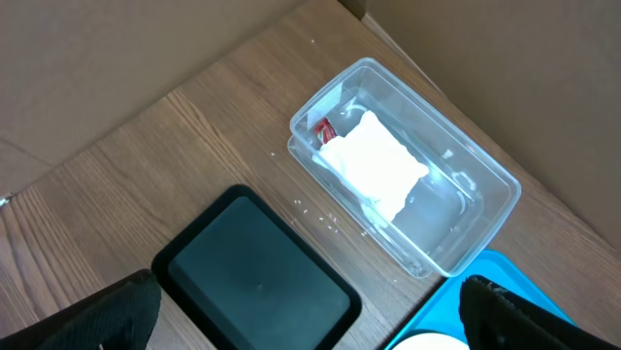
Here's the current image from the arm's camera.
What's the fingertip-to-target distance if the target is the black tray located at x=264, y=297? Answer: 16.5 inches.
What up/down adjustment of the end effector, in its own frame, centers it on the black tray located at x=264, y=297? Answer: Down: 12.0 inches.
